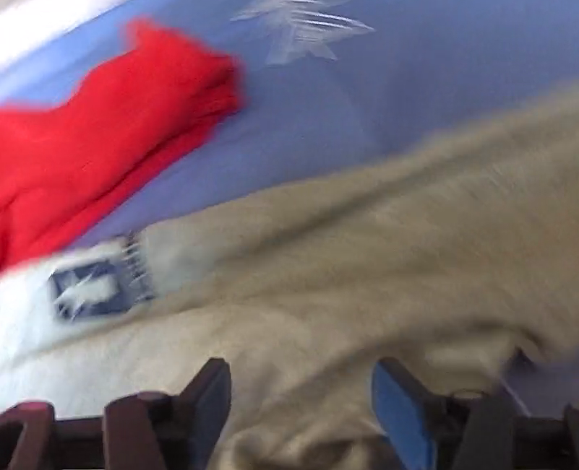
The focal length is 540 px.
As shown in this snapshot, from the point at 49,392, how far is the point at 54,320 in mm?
41

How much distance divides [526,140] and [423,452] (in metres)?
0.21

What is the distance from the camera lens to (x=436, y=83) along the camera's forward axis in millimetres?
322

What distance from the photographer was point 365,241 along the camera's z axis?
0.810ft

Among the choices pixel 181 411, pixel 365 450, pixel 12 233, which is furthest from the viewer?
pixel 12 233

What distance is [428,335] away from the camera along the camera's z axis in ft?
0.60

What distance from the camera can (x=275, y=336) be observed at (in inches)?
7.78

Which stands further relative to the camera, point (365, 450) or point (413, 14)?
point (413, 14)

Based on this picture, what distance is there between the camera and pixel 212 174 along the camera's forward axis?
33.1cm

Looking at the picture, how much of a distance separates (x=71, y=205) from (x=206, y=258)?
0.387 ft

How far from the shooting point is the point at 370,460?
0.580 ft

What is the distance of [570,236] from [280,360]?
13.5 cm

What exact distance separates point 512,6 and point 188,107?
0.26 meters

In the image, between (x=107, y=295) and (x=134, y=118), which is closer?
(x=107, y=295)

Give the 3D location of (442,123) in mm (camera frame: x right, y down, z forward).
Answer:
(87, -64, 295)

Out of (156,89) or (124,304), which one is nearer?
(124,304)

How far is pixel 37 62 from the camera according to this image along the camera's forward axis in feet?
2.02

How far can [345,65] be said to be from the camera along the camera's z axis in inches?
14.53

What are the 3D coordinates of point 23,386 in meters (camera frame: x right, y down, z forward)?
(-0.145, 0.081, 0.260)

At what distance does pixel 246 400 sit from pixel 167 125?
20.6cm

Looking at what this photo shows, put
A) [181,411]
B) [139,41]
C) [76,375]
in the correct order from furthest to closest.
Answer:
[139,41] → [76,375] → [181,411]

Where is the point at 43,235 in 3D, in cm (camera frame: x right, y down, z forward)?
(-15.7, 0.0, 31.9)

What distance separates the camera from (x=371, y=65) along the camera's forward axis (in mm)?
359
